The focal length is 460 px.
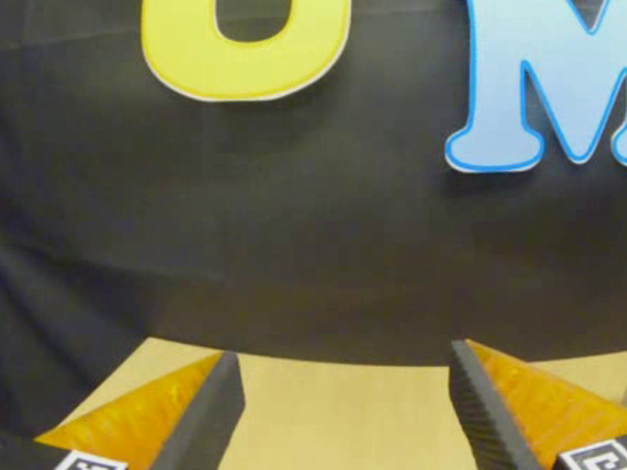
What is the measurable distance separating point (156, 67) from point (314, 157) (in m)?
0.275

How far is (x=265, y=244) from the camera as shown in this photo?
65.3 centimetres

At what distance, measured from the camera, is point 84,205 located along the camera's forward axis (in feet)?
2.294

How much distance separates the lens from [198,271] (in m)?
0.695

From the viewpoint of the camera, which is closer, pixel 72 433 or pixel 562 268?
pixel 72 433

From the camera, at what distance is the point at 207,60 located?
21.99 inches

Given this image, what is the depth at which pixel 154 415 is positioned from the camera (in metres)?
0.112

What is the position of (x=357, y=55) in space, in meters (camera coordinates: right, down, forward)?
(0.055, -0.259, 0.535)

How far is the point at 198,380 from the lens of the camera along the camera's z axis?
0.137 m

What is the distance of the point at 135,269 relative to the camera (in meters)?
0.721

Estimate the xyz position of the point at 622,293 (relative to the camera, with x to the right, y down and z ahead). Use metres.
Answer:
(0.470, 0.129, 0.584)

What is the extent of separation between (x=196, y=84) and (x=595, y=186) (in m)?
0.575

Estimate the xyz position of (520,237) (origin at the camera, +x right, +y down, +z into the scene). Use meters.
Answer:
(0.282, 0.013, 0.580)

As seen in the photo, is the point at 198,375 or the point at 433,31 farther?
the point at 433,31

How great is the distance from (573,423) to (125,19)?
2.387 ft

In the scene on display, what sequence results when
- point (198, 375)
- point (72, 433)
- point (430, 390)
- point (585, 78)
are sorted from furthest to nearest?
1. point (430, 390)
2. point (585, 78)
3. point (198, 375)
4. point (72, 433)

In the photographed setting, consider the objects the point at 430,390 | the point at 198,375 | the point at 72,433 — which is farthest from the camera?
the point at 430,390

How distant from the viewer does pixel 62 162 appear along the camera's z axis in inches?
26.72

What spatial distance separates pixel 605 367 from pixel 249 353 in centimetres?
60.4

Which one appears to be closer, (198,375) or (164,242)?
(198,375)

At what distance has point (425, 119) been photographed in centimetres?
54.6

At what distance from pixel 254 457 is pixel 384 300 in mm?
320

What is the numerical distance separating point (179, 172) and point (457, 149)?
1.295 feet
